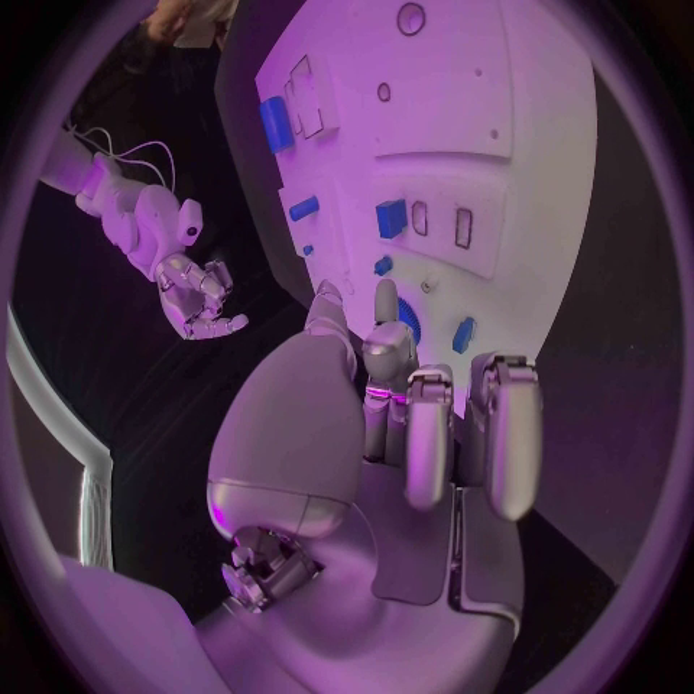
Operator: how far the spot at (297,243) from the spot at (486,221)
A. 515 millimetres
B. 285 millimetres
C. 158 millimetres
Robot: B
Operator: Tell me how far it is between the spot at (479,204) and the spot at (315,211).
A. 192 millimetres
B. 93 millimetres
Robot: A
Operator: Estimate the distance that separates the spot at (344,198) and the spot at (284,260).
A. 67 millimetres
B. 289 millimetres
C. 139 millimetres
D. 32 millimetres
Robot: B
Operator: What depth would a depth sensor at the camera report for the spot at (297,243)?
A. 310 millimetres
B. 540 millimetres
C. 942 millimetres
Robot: A
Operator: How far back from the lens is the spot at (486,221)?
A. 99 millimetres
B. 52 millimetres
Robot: A
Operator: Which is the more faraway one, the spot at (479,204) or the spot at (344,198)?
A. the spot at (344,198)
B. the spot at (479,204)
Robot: A
